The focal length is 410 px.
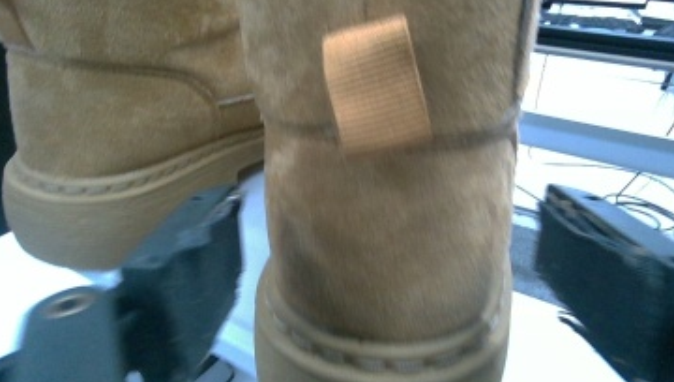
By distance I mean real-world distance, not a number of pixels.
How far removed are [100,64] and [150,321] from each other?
13.5 cm

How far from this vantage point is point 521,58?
8.5 cm

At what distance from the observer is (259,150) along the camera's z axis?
262mm

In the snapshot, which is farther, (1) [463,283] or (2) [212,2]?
(2) [212,2]

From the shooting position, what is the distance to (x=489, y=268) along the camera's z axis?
104mm

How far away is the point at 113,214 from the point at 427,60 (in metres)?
0.163

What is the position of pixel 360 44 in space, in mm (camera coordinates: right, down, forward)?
(4, -25, 69)

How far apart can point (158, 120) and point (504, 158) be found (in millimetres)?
153

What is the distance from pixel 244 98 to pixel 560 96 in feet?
5.664

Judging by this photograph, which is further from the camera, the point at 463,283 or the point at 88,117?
the point at 88,117

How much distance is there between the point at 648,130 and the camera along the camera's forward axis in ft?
4.605

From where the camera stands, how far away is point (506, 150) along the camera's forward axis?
9.6 centimetres

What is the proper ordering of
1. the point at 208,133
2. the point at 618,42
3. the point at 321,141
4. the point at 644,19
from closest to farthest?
the point at 321,141 → the point at 208,133 → the point at 618,42 → the point at 644,19

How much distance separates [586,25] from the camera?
45.89 inches

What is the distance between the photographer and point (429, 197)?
0.297 feet

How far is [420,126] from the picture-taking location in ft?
0.230

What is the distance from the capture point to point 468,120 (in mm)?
85

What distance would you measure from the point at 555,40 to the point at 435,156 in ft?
2.992

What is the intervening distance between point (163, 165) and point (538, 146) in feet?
5.403

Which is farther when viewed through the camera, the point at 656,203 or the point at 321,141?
the point at 656,203

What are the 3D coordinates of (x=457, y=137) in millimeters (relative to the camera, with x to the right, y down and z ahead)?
(26, -11, 86)

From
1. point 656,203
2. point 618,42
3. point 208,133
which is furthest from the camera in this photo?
point 656,203

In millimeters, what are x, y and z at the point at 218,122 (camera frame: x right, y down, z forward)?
(-62, -36, 216)
